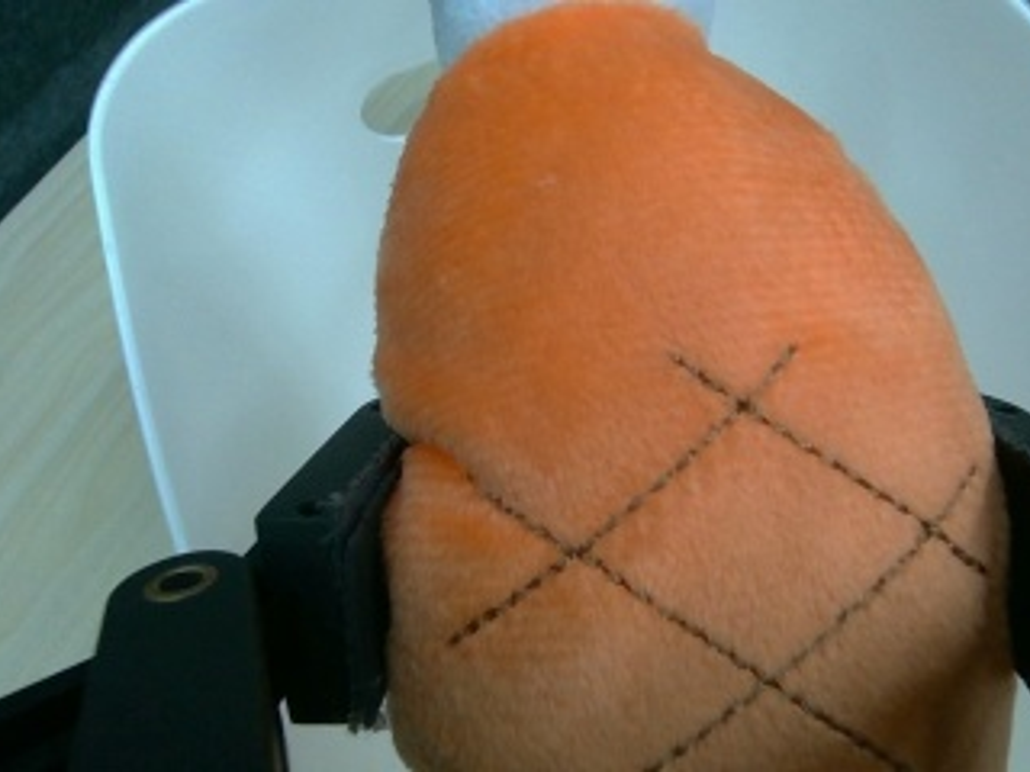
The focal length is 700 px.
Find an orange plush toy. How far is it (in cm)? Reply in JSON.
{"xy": [664, 419], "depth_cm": 6.0}
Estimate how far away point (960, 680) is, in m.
0.069
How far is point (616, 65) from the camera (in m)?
0.065
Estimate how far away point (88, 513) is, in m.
0.253
